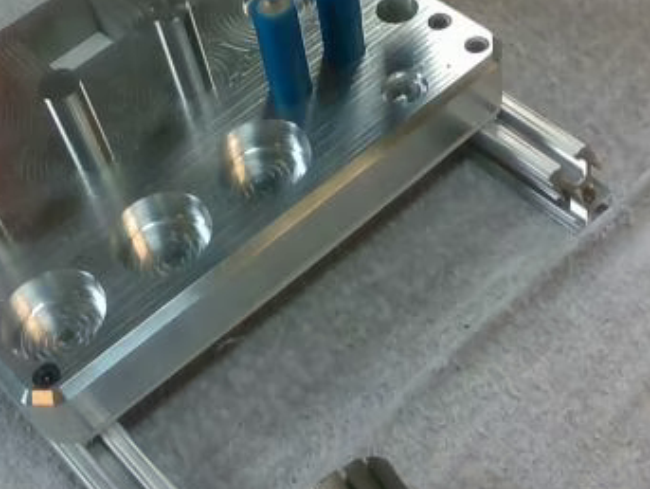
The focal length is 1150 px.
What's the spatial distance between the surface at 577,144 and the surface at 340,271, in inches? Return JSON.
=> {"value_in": 4.3}
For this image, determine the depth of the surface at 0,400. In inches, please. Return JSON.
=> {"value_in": 18.3}
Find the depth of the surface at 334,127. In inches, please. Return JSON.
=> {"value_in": 17.8}
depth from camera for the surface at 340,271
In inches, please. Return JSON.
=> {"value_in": 18.9}
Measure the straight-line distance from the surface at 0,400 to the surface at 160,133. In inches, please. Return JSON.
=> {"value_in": 5.0}
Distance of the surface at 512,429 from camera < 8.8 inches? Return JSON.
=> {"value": false}
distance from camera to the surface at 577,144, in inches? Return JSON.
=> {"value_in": 18.8}
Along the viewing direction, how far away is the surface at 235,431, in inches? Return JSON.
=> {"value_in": 17.4}
